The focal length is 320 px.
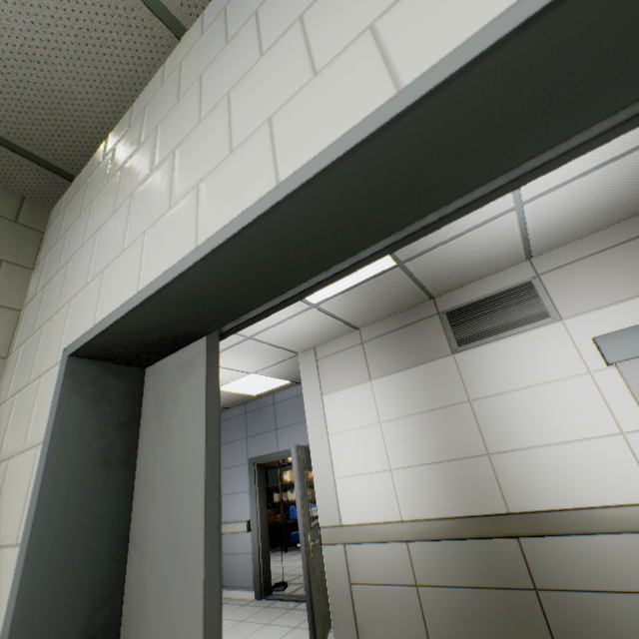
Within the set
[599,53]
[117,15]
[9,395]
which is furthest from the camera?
[9,395]

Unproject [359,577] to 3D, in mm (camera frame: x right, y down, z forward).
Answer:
(422, 2692, 3332)

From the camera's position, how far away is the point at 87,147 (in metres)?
1.60

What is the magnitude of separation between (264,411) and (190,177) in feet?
19.9

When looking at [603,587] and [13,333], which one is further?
[603,587]

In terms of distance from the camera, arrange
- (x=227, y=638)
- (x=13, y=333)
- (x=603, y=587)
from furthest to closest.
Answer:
(x=227, y=638) → (x=603, y=587) → (x=13, y=333)

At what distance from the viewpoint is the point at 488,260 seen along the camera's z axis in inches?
123

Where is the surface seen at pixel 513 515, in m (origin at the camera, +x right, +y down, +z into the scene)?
(1.65, 1.66, 2.71)

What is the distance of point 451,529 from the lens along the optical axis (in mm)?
2938

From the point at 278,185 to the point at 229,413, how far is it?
7121 millimetres

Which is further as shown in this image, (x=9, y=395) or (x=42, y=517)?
(x=9, y=395)

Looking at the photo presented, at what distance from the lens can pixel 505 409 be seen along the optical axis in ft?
9.84

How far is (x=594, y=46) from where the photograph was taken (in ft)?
1.36

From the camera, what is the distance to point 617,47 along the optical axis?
0.42m

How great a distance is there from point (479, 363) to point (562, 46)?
10.6ft

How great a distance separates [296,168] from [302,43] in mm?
351

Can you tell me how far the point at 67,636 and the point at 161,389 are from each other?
2.00 ft

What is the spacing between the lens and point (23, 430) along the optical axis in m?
1.07

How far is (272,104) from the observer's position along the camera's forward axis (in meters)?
0.70

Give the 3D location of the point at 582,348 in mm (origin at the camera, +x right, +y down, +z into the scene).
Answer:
(2301, 258, 2795)

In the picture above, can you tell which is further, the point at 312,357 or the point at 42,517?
the point at 312,357

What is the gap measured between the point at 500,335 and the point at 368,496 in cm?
221

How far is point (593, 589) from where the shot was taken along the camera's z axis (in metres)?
2.36
